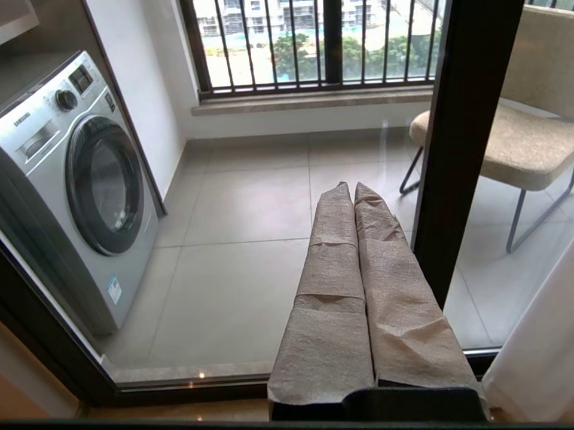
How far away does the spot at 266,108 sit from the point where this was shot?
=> 83.8 in
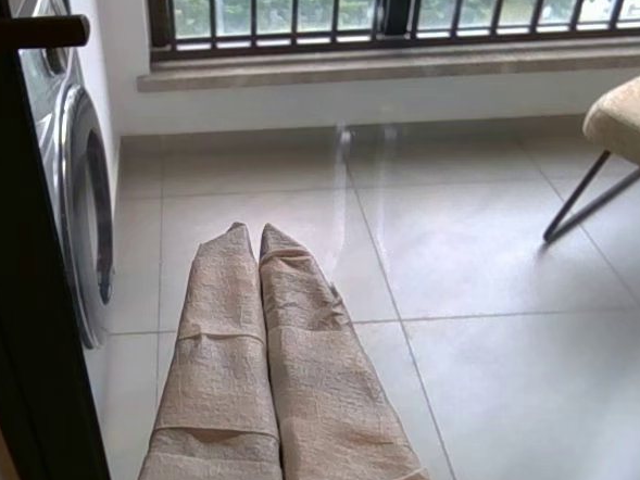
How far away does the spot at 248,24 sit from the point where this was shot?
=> 84.7 in
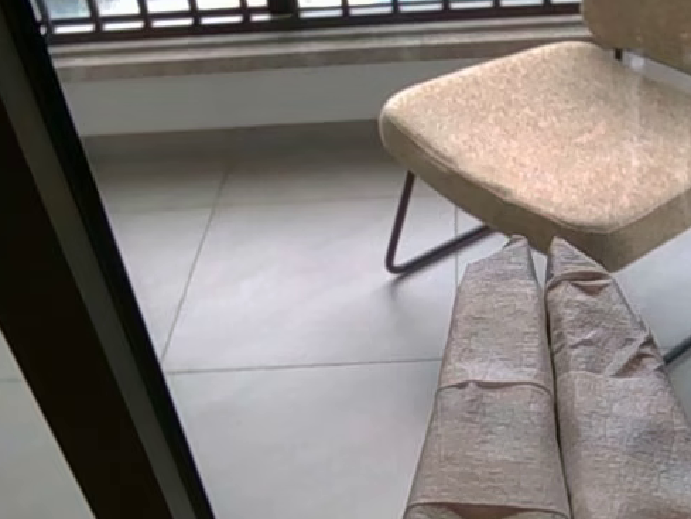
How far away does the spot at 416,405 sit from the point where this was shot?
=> 62.5 in
